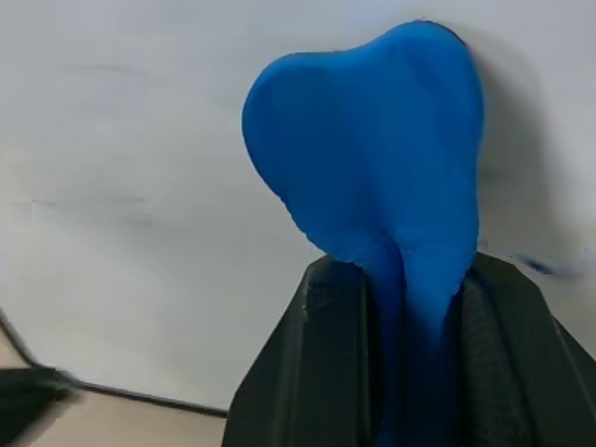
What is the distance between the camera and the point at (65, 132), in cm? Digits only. 12.1
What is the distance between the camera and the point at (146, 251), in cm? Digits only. 13.7
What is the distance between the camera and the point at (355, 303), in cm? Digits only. 7.5
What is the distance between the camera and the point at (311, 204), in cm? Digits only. 9.1
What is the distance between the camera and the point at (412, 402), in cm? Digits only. 8.3
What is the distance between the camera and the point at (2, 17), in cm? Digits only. 10.8
